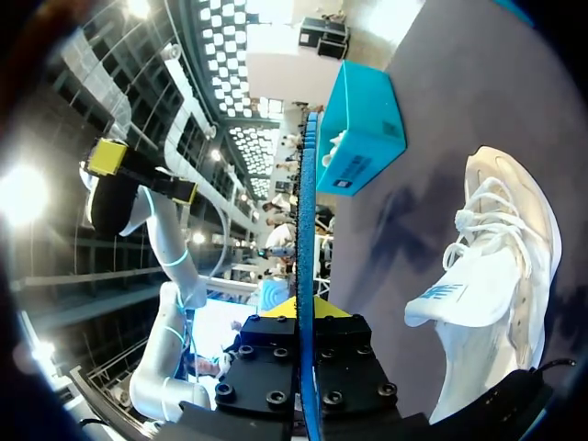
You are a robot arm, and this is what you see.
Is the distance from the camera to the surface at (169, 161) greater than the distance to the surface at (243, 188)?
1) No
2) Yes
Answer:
1
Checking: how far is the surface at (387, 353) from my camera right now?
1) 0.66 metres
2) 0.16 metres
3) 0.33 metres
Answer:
3
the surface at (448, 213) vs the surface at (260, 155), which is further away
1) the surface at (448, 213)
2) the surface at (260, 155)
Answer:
2
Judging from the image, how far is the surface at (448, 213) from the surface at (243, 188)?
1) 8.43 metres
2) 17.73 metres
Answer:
1
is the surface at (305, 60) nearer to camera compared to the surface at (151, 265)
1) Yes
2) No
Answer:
1
